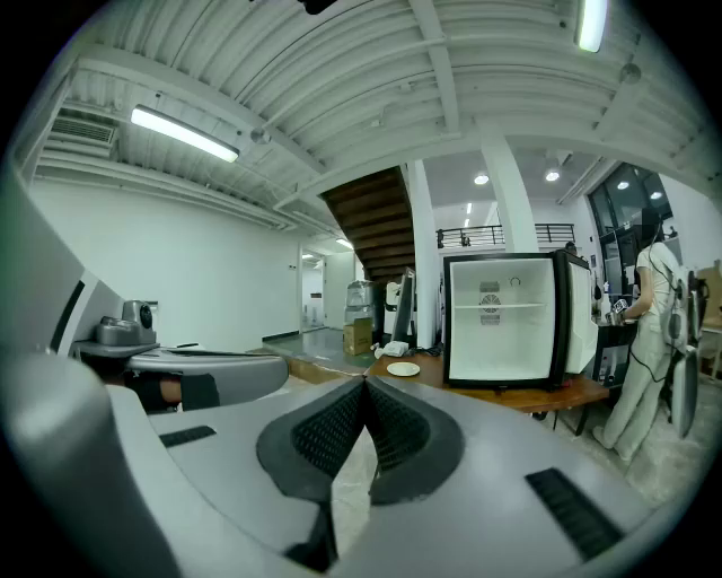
closer one? the spot at pixel <359, 156> / the spot at pixel <300, 368>
The spot at pixel <359, 156>.

Depth check: which is nearer the camera, the spot at pixel <424, 150> or the dark wooden staircase?
The spot at pixel <424, 150>.

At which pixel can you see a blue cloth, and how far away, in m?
This image doesn't seem to have a blue cloth in it.

Not the pixel distance, the real one: how far is the spot at pixel <270, 259> from the spot at pixel <355, 189>? A rough figure will do.
2.7 metres.

